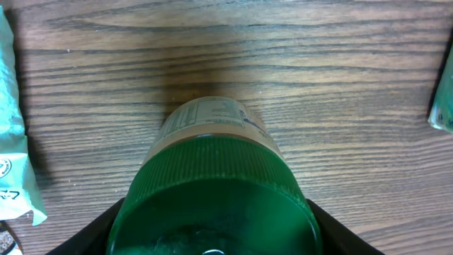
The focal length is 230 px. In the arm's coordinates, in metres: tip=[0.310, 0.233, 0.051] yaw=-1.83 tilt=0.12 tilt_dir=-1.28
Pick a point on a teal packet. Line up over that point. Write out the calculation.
Teal packet: pixel (21, 200)
Where the gripper would land: (215, 148)
Error right in the image ≈ -0.109 m
Error up in the image ≈ -0.018 m
Image right, in the arm's axes = (cos(yaw), sin(yaw)) = (cos(-1.83), sin(-1.83)) = (-0.256, -0.967)
Image up, in the arm's axes = (-sin(yaw), cos(yaw)) = (0.967, -0.256)
Move = error right × image right + error up × image up = -0.109 × (-0.256, -0.967) + (-0.018) × (0.967, -0.256) = (0.010, 0.110) m
New position = tip + move = (0.310, 0.233) + (0.010, 0.110) = (0.320, 0.343) m
Distance to move = √(0.010² + 0.110²) = 0.110 m
Lined up already (within 0.02 m)? 0.110 ≥ 0.02, so no
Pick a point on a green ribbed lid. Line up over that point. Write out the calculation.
Green ribbed lid: pixel (214, 200)
Where the gripper would land: (215, 148)
Error right in the image ≈ -0.005 m
Error up in the image ≈ 0.027 m (as if seen from straight overhead; perspective puts the point's pixel below the landing spot)
Image right, in the arm's axes = (cos(yaw), sin(yaw)) = (cos(-1.83), sin(-1.83)) = (-0.256, -0.967)
Image up, in the arm's axes = (-sin(yaw), cos(yaw)) = (0.967, -0.256)
Move = error right × image right + error up × image up = -0.005 × (-0.256, -0.967) + 0.027 × (0.967, -0.256) = (0.027, -0.002) m
New position = tip + move = (0.310, 0.233) + (0.027, -0.002) = (0.337, 0.231) m
Distance to move = √(0.027² + (-0.002)²) = 0.027 m
Lined up already (within 0.02 m)? 0.027 ≥ 0.02, so no
